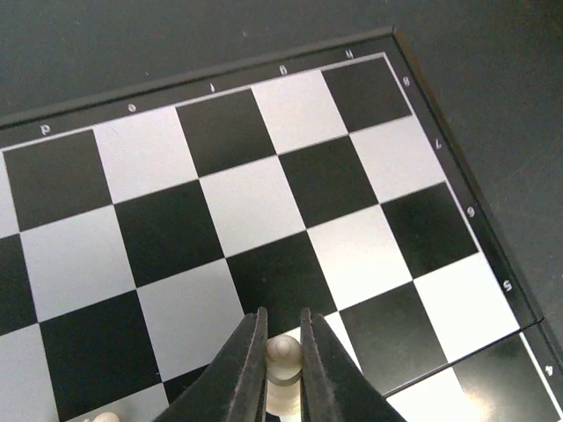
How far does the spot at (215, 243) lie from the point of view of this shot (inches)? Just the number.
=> 4.9
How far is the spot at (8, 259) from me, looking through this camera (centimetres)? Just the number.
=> 11.4
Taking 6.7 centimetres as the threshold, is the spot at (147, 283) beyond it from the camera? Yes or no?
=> yes
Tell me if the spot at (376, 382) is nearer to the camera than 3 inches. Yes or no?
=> no
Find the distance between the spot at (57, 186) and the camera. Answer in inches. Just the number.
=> 4.8
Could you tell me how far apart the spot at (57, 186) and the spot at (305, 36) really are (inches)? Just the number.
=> 5.1
